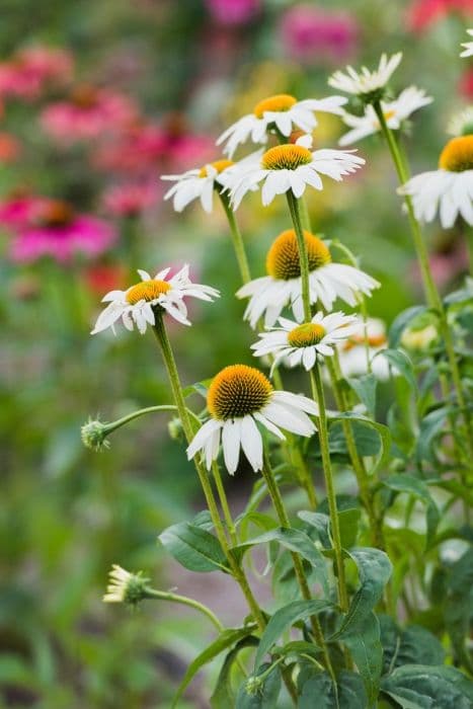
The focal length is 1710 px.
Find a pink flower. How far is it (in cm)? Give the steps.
Location: (60, 234)
Endpoints: (13, 238), (114, 232)
Apparent size = √((114 − 13)² + (238 − 232)²) = 101 px
Physical size ≈ 9.1 cm
Distance = focal length × physical size ÷ apparent size = 1710 × 9.1 ÷ 101 = 154.1 cm
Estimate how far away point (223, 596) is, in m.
1.84
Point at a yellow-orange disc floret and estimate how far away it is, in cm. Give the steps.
Location: (290, 255)
Endpoints: (266, 262), (326, 246)
Apparent size = √((326 − 266)² + (262 − 246)²) = 62 px
Physical size ≈ 3.2 cm
Distance = focal length × physical size ÷ apparent size = 1710 × 3.2 ÷ 62 = 88.3 cm
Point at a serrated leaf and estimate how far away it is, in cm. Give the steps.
Location: (288, 622)
Endpoints: (254, 658), (327, 601)
Apparent size = √((327 − 254)² + (658 − 601)²) = 93 px
Physical size ≈ 4.3 cm
Distance = focal length × physical size ÷ apparent size = 1710 × 4.3 ÷ 93 = 79.1 cm
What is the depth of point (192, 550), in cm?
83.1
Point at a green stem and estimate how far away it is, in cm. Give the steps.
Location: (202, 471)
Endpoints: (156, 313), (259, 629)
Apparent size = √((259 − 156)² + (629 − 313)²) = 332 px
Physical size ≈ 15.9 cm
Distance = focal length × physical size ÷ apparent size = 1710 × 15.9 ÷ 332 = 81.9 cm
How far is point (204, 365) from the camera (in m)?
2.07
